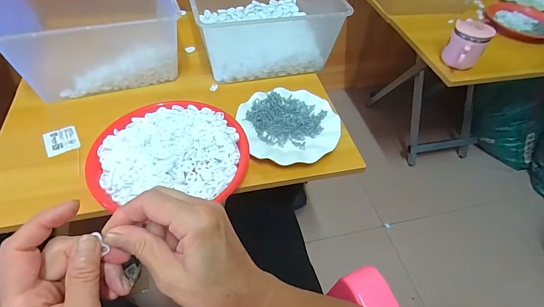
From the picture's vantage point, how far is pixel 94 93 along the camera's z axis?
0.591 metres

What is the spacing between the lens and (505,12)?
2.961ft

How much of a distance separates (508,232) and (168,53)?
1135 mm

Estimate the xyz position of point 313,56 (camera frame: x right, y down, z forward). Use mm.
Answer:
(87, -203, 665)

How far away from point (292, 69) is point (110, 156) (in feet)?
1.283

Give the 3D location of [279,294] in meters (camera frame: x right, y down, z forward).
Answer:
(0.006, 0.109, 0.247)

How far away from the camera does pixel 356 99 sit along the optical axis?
1390mm

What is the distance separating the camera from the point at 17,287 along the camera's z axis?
195 mm

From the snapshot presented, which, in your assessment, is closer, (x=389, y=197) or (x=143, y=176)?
(x=143, y=176)

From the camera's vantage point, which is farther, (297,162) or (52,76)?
(52,76)

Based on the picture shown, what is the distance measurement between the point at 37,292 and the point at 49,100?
18.95 inches

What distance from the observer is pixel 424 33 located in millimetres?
840

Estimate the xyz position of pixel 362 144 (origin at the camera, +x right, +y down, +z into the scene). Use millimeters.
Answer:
(361, -35, 1265)

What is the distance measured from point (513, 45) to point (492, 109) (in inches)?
8.88

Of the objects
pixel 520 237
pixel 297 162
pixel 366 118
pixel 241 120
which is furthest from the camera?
pixel 366 118

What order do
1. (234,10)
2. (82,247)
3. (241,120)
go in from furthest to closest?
1. (234,10)
2. (241,120)
3. (82,247)

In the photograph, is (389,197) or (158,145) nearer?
(158,145)

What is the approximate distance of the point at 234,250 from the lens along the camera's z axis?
0.767ft

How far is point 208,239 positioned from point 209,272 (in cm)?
2.2

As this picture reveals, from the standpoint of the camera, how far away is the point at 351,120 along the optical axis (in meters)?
1.295

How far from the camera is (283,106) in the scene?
0.588m

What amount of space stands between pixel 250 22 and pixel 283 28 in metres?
0.074

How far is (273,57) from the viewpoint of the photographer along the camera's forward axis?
2.189 feet
